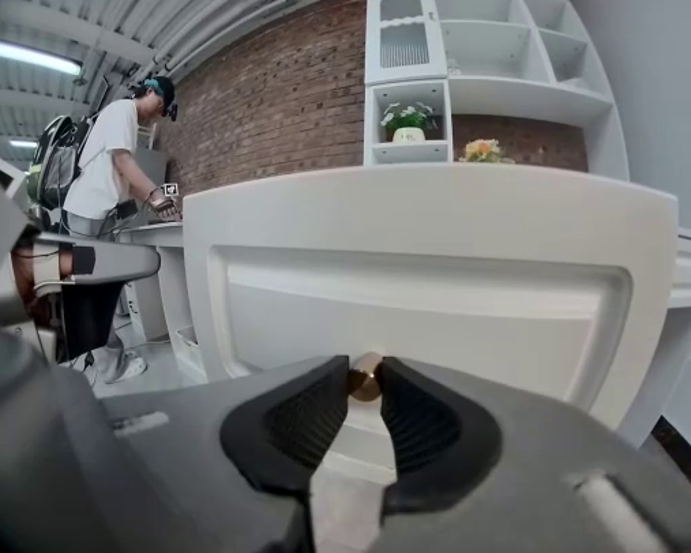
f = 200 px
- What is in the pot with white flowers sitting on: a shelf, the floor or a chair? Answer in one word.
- Shelf
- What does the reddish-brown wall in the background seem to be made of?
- The wall seems to be made of brick.
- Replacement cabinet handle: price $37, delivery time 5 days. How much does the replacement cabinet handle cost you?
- It costs $37.
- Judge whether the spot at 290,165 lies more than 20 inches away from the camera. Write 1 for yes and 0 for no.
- 1
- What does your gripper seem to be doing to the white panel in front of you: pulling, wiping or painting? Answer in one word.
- Pulling
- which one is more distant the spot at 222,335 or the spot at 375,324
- The spot at 222,335.
